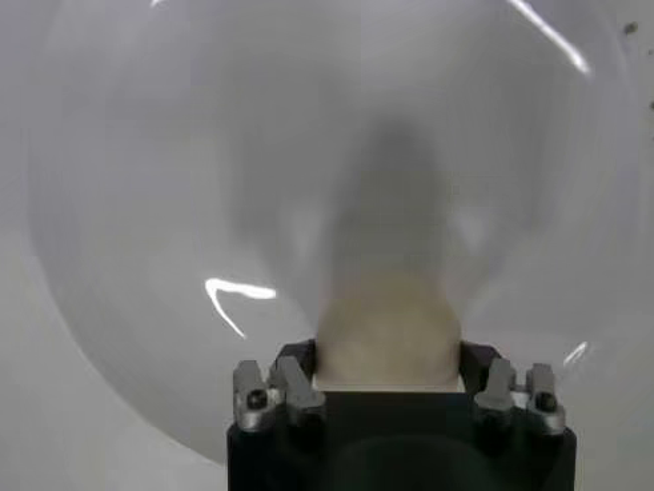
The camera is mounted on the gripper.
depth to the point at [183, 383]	257 mm
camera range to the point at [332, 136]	241 mm
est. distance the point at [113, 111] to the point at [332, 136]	112 mm
